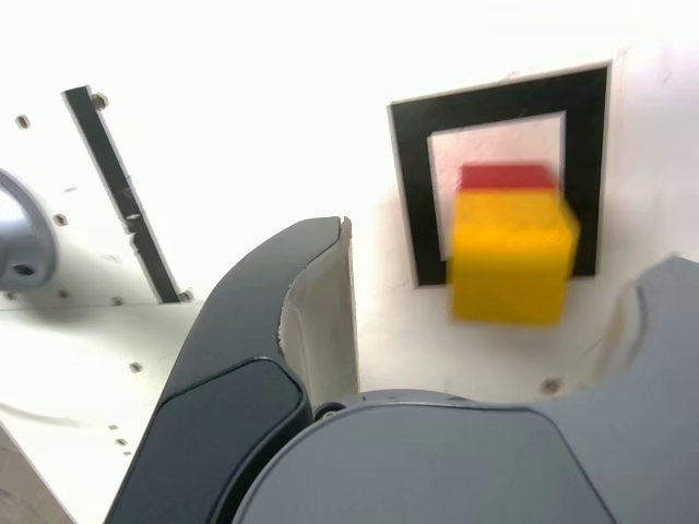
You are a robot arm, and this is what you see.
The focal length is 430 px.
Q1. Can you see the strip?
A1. yep

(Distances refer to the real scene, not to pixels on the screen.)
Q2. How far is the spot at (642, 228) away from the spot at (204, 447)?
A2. Straight line: 22.8cm.

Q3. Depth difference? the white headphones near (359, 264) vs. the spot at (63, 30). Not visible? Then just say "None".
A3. None

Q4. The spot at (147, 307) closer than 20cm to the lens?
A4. nope

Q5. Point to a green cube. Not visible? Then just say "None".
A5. None

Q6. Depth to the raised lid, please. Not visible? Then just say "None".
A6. None

